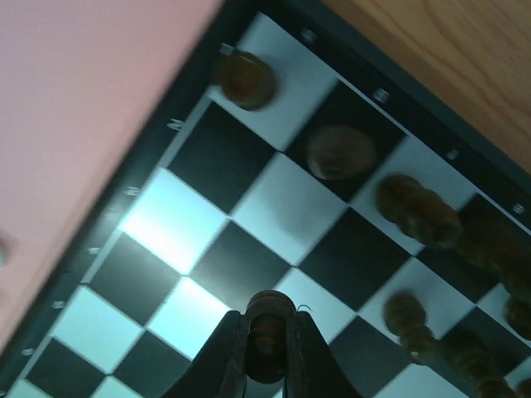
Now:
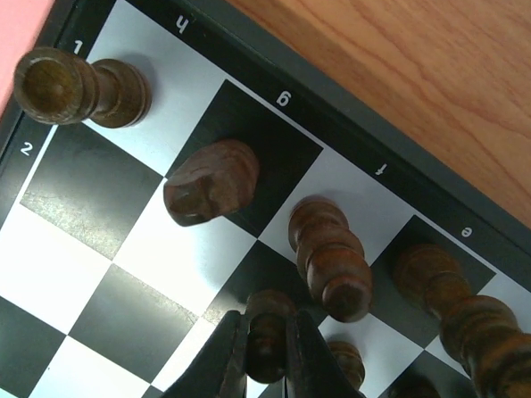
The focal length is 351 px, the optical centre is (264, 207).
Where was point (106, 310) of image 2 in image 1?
[220, 256]
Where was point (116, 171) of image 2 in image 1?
[243, 145]
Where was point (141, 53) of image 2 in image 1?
[274, 56]
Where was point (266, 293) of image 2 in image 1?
[351, 249]
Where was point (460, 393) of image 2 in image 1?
[502, 345]
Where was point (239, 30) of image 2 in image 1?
[352, 42]
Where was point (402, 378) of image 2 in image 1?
[454, 329]
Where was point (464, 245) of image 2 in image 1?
[515, 220]
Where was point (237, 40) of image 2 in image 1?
[350, 49]
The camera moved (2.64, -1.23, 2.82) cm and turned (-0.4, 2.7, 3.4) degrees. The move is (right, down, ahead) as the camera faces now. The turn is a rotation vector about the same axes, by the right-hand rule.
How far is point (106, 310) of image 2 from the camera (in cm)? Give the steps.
Same point in image 1: (220, 256)
Lens distortion: small
Without the rotation = (220, 256) rotated by (0.4, -2.7, -3.4) degrees = (206, 257)
Disparity in x = 206 - 106 = 100 px
Pixels from centre = 206 - 264 = -58 px
Depth = (focal length * move right - pixels from centre * move ahead) / disparity = (351 * 2.64 - (-58) * 2.82) / 100 = (926.64 - (-163.56)) / 100 = 1090.2 / 100 = 10.9 cm
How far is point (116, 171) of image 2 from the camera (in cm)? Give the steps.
Same point in image 1: (243, 145)
Lens distortion: small
Without the rotation = (243, 145) rotated by (0.4, -2.7, -3.4) degrees = (223, 144)
Disparity in x = 223 - 116 = 107 px
Pixels from centre = 223 - 264 = -41 px
Depth = (focal length * move right - pixels from centre * move ahead) / disparity = (351 * 2.64 - (-41) * 2.82) / 107 = (926.64 - (-115.62)) / 107 = 1042.26 / 107 = 9.7 cm
